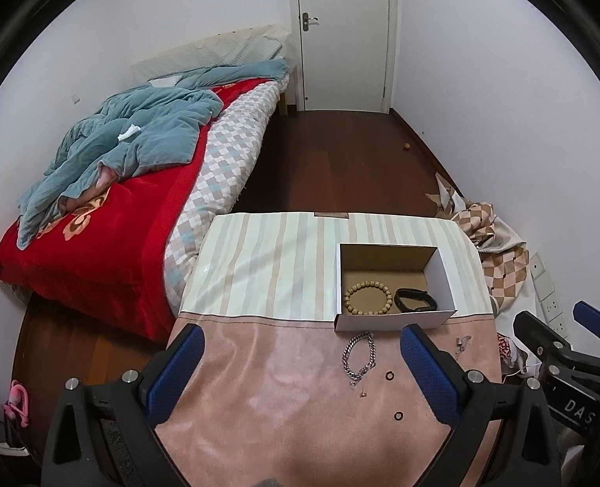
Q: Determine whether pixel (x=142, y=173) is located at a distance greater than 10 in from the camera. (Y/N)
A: Y
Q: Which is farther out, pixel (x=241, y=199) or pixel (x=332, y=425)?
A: pixel (x=241, y=199)
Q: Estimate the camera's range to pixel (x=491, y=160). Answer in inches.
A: ~31.4 in
